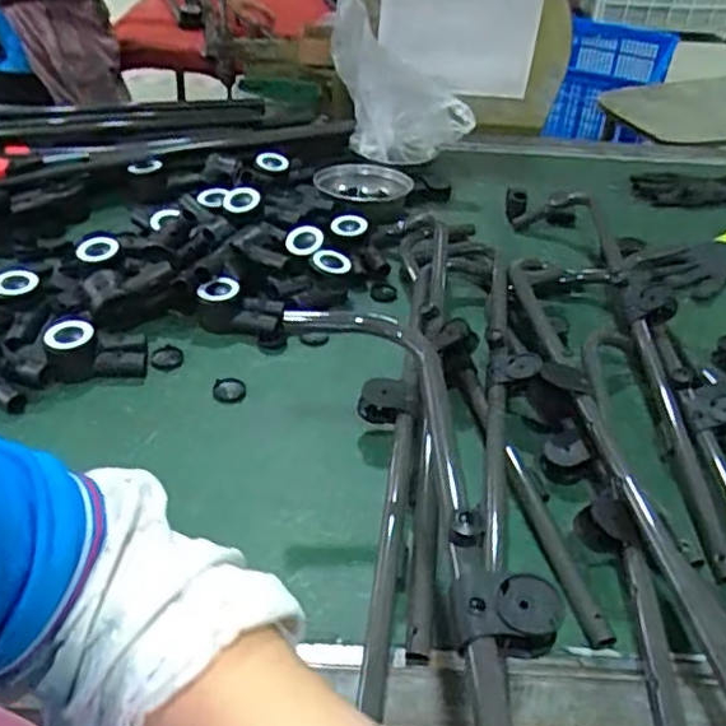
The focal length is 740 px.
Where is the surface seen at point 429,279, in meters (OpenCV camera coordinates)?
(0.088, -0.110, 0.967)

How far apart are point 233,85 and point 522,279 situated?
93.5 cm

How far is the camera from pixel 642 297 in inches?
34.49

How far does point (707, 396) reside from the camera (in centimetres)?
75.9

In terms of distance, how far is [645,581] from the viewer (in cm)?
60.9

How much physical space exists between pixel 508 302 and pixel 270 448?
1.177 ft

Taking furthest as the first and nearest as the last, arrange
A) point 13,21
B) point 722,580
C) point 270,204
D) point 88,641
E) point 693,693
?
point 13,21 > point 270,204 > point 722,580 > point 693,693 > point 88,641

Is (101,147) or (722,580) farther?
(101,147)

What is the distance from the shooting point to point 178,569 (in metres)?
0.351

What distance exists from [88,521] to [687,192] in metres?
1.176

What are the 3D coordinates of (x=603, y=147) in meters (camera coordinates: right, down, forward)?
(0.427, -0.384, 1.306)

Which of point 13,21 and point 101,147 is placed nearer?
point 101,147

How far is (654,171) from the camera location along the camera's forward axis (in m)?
1.256

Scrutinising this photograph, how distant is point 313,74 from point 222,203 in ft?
1.826

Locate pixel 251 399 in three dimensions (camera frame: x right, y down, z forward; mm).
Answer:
(-122, 40, 811)

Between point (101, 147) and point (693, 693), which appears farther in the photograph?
point (101, 147)

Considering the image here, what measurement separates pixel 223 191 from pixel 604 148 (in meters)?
0.702

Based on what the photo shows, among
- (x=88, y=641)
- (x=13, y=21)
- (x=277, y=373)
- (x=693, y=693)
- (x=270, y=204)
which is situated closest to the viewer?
(x=88, y=641)

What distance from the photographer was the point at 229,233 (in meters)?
0.959

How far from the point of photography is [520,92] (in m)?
1.378

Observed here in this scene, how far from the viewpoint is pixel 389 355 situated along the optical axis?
0.812 m

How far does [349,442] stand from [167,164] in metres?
0.609

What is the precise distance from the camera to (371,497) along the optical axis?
0.695m
